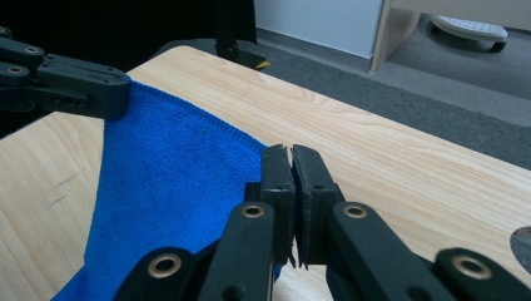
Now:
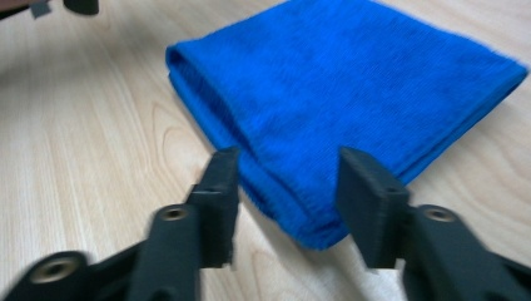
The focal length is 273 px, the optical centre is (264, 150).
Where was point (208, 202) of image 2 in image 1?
on the gripper
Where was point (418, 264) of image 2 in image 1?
on the gripper
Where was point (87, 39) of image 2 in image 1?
out of view
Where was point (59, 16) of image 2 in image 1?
out of view
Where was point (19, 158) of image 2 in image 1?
out of view
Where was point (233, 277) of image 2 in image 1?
out of view
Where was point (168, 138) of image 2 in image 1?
out of view
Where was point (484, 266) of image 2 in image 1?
on the gripper
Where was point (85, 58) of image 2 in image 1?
out of view
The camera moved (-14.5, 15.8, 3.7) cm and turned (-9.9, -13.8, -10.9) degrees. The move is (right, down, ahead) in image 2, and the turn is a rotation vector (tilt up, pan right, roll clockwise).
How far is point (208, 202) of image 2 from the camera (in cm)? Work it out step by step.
Same point in image 1: it moves with the camera, so can't triangulate
Depth ~ 7.1 cm
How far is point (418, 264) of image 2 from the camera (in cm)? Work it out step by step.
Same point in image 1: it moves with the camera, so can't triangulate
Depth ~ 6.2 cm
